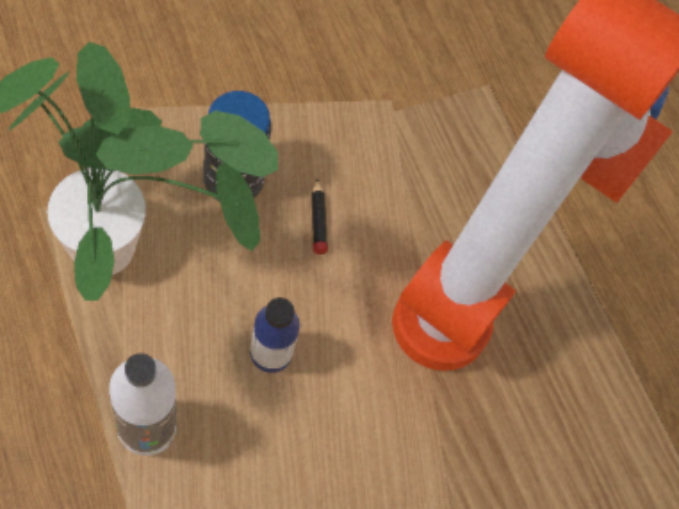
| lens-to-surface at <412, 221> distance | 1.35 meters. |
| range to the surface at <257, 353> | 1.20 meters. |
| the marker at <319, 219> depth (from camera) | 1.31 meters. |
